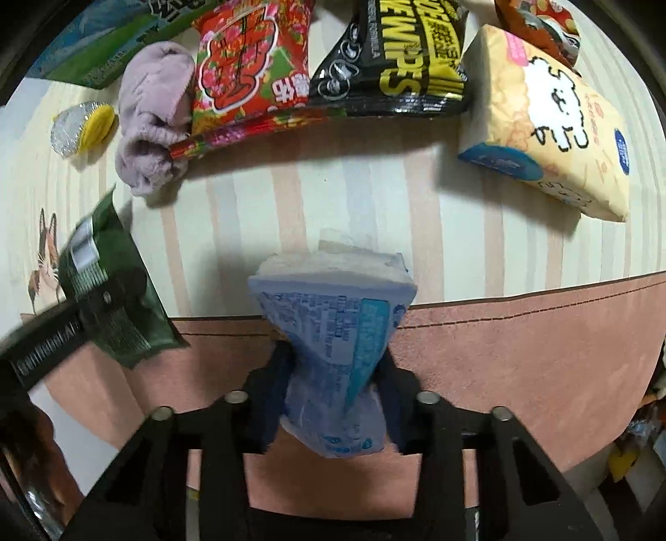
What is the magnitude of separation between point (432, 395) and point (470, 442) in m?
0.022

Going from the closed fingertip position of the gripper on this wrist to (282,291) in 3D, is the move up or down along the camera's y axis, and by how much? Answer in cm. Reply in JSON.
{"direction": "up", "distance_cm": 3.3}

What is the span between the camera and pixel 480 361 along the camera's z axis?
0.116m

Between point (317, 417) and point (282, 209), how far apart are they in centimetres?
9.3

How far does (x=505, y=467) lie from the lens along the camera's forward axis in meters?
0.042

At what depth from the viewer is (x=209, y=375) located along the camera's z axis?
0.136 meters

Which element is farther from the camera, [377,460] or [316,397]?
[377,460]

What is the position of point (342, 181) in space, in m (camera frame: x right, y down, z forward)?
(0.005, -0.044, 0.109)

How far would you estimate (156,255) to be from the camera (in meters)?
0.126

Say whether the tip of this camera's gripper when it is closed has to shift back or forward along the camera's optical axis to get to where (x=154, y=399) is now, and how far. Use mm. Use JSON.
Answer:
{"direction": "forward", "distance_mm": 21}

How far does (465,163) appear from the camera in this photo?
99 millimetres

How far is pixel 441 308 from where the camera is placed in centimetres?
11.4

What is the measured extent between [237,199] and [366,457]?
16.9cm

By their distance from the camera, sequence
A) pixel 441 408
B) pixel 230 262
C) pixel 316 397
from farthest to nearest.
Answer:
pixel 230 262 > pixel 316 397 > pixel 441 408

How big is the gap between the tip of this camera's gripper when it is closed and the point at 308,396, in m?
0.035

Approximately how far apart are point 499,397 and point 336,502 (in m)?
0.150

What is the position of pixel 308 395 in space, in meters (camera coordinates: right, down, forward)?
(-0.010, 0.046, 0.098)

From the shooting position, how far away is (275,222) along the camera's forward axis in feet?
0.383

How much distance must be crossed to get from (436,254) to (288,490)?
0.661 feet

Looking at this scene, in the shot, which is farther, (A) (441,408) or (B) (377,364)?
(B) (377,364)

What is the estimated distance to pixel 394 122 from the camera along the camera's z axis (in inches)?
3.86

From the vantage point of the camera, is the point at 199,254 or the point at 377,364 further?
the point at 199,254

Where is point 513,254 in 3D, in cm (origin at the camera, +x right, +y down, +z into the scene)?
(8.9, -1.3, 10.4)

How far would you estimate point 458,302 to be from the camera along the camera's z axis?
4.44 inches

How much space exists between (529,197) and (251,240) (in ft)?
0.467

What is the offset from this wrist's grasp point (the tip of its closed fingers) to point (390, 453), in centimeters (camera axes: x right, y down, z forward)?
(3.6, 7.2, 0.5)

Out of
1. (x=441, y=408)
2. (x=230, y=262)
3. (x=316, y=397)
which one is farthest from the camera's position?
(x=230, y=262)
